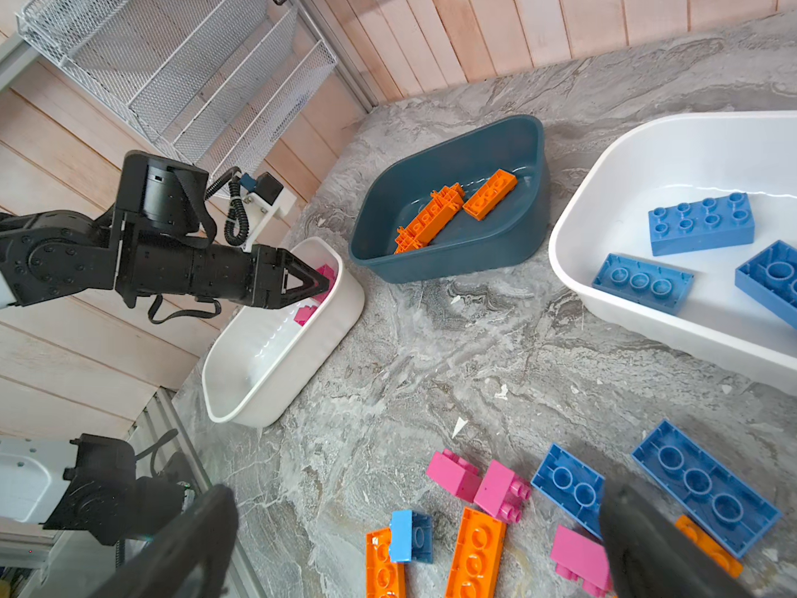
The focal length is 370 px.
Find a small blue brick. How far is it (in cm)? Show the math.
Position in the image: (564, 479)
Edges: (562, 508), (593, 470)
Apparent size = sqrt((593 - 562)^2 + (508 - 470)^2) = 49 px
Actual size ≈ 3.2 cm
Distance = focal length * actual size / apparent size = 370 * 3.2 / 49 = 24.2 cm
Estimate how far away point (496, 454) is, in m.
0.309
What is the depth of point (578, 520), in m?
0.236
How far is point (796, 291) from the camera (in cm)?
23.8
